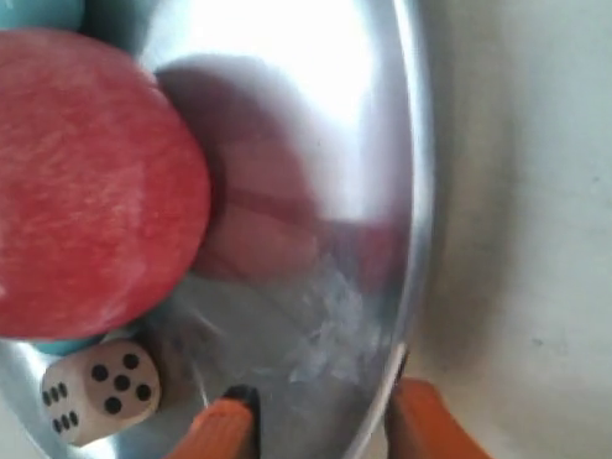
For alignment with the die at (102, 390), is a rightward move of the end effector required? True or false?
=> false
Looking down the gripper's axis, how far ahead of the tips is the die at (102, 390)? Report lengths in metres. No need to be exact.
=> 0.07 metres
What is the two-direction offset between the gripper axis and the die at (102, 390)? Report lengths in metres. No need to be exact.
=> left: 0.07 metres and down: 0.03 metres
